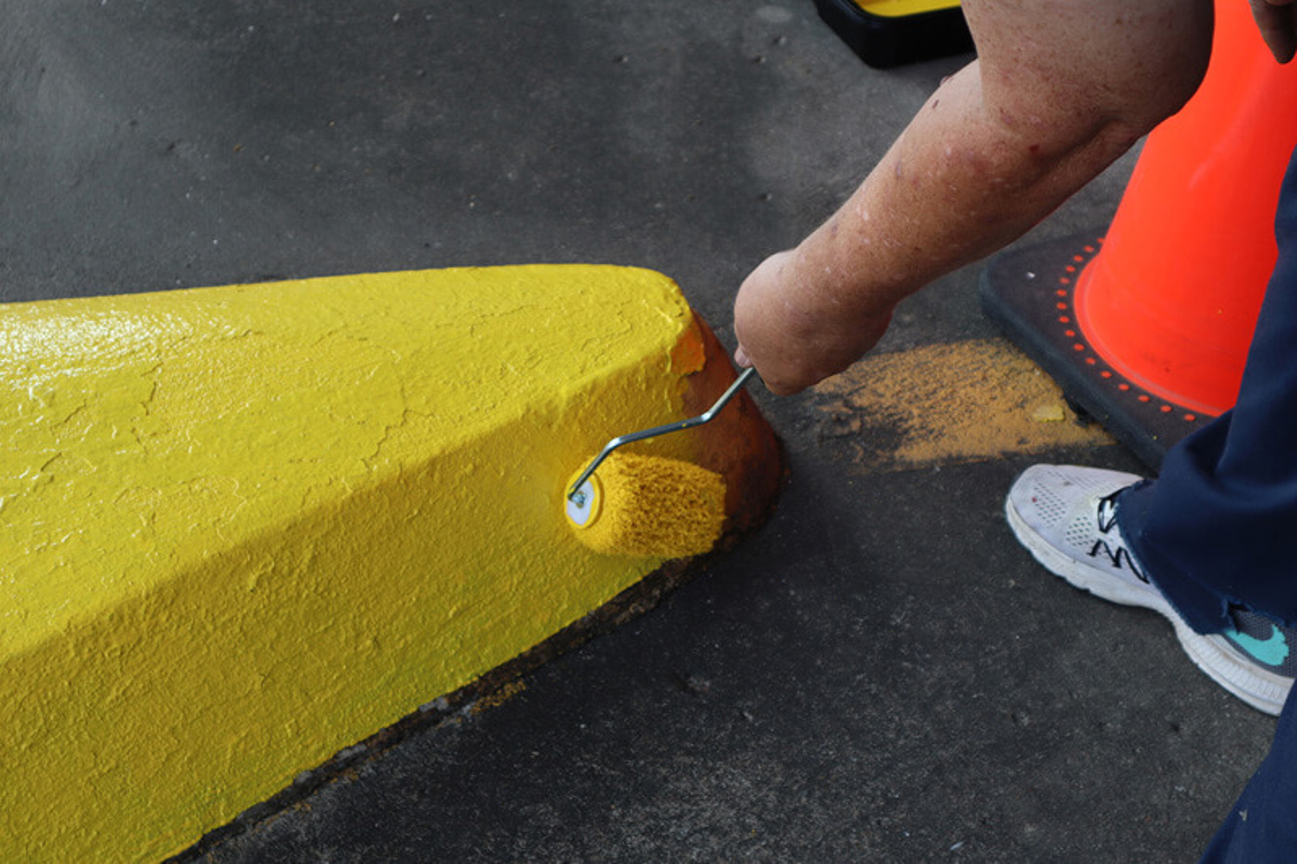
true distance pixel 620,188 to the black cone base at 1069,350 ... 0.50 m
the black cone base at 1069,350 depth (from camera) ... 1.31 m
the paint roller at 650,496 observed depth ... 1.05 m
